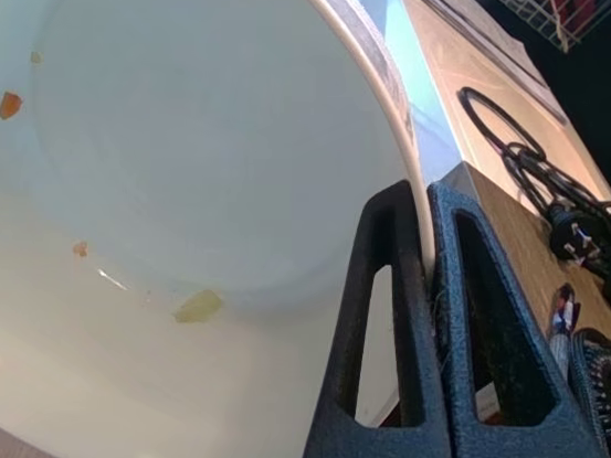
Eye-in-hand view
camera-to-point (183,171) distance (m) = 0.182
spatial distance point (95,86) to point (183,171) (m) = 0.029
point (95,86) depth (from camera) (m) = 0.175
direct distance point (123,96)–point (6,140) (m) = 0.030
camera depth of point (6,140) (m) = 0.177
